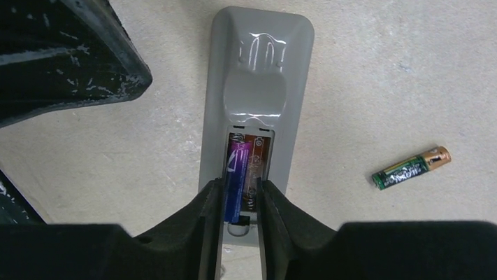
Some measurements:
### If the dark battery @ [431, 159] should be pushed toward the purple battery @ [240, 149], do the fingers go on its right or left side in the camera image?
Right.

### With the camera looking straight north, which compass direction, west or east, leads from the purple battery @ [240, 149] toward the dark battery @ [431, 159]?
East.

